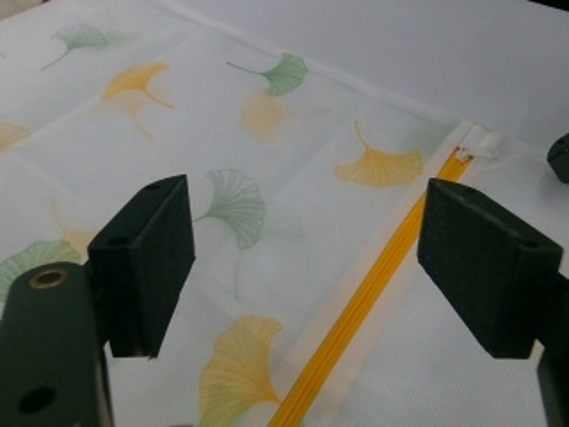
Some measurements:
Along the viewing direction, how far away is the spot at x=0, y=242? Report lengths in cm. 20.5
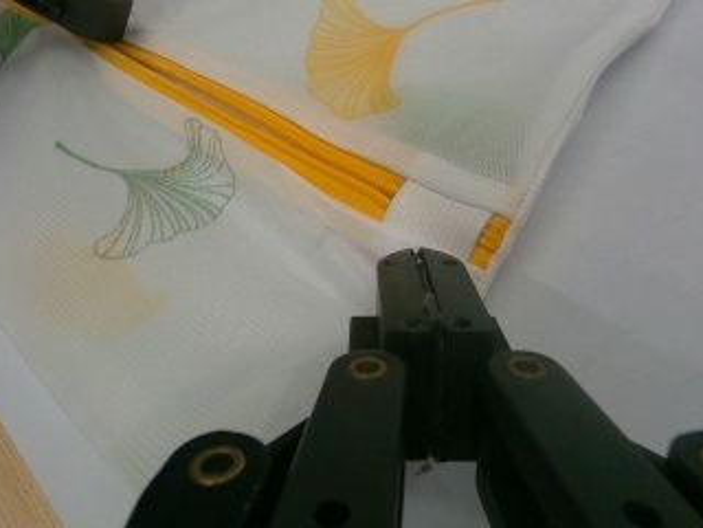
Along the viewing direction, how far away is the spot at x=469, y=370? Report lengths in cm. 7.2
